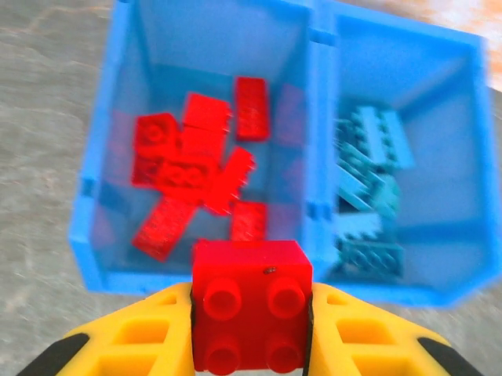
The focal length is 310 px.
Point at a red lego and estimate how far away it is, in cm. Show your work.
Position in the image: (252, 287)
Endpoints: (194, 307), (306, 308)
Apparent size = √((306 - 194)² + (308 - 307)²) = 112 px
Physical size ≈ 2.9 cm
Depth = focal length · physical size / apparent size = 310 · 2.9 / 112 = 8.0 cm
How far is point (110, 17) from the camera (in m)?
0.32
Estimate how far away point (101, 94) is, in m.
0.19
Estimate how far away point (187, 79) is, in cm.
31.8
